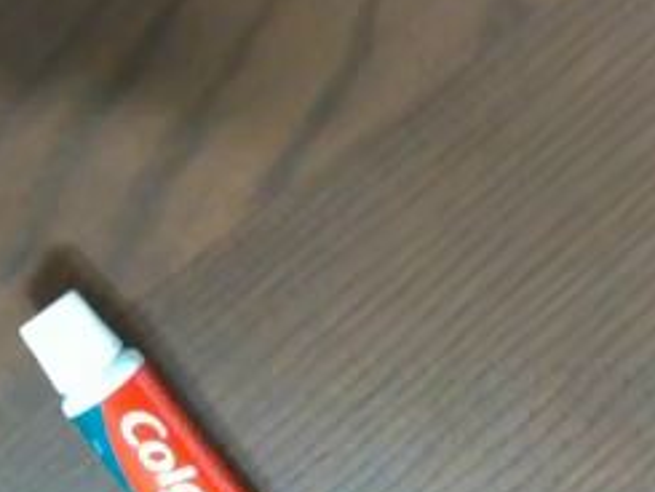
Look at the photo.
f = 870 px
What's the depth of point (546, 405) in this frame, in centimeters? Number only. 22.1
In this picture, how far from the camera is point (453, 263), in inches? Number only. 8.6
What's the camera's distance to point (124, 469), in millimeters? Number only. 185
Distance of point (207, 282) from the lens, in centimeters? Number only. 20.8
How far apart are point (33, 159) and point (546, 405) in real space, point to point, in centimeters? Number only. 13.8
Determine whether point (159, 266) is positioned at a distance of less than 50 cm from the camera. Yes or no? Yes.
